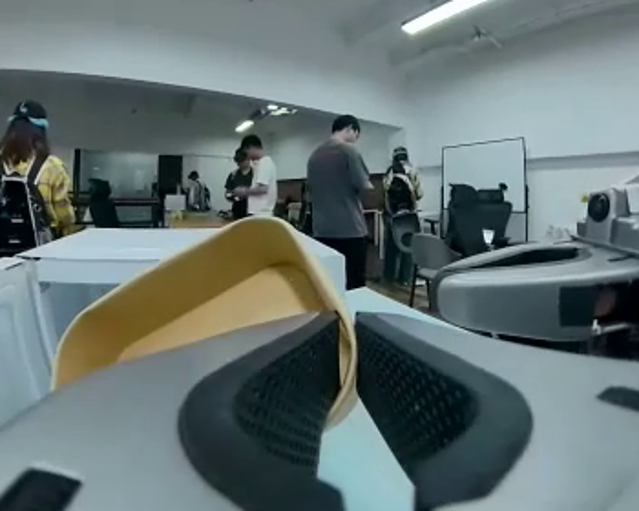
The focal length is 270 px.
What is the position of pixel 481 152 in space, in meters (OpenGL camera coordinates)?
(2.146, 1.281, -3.089)

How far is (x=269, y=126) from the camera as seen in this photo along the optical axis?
5.99 metres

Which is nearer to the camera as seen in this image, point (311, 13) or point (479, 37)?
point (479, 37)

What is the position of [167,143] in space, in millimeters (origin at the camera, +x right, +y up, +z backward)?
(-3385, 2263, -5314)

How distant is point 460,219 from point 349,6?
3.01 metres

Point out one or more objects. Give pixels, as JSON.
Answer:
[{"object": "container", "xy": [194, 305]}]

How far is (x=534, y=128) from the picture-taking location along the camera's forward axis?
2.52 metres

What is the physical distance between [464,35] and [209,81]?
3.33 m

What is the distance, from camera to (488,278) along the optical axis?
0.12 metres

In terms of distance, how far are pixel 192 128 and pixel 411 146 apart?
4.68m

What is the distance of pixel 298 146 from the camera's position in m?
5.59

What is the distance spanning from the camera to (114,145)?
4.81 meters

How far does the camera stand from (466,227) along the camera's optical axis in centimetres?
165.2

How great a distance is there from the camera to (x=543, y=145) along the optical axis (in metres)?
2.49

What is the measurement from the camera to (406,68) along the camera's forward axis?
12.057ft

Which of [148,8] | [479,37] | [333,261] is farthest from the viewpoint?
[479,37]

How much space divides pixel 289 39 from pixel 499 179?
3.24 metres
